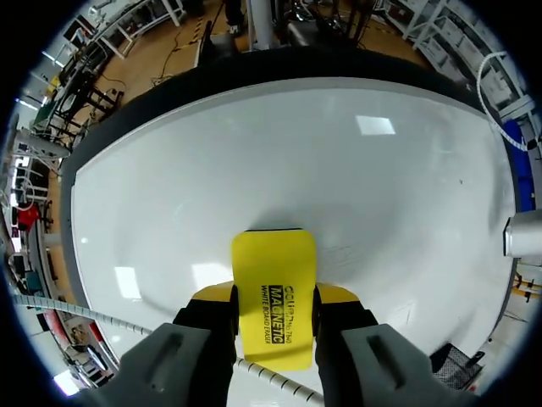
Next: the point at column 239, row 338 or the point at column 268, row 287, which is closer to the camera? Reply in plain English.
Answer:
Of the point at column 239, row 338 and the point at column 268, row 287, the lower depth value goes to the point at column 268, row 287.
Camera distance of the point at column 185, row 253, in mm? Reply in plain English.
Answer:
The distance between the lens and the point at column 185, row 253 is 131 mm.
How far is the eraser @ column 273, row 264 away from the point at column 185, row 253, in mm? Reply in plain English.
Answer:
The vector from the eraser @ column 273, row 264 to the point at column 185, row 253 has a length of 82 mm.
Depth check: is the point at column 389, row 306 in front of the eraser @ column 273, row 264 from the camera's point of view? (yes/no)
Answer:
No.
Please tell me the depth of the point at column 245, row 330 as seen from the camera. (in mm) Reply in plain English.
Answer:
In this image, the depth of the point at column 245, row 330 is roughly 87 mm.
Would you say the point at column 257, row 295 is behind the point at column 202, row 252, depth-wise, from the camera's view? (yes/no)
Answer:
No.
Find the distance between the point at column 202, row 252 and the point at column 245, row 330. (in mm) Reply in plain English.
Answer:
Straight-line distance, the point at column 202, row 252 to the point at column 245, row 330: 69 mm.
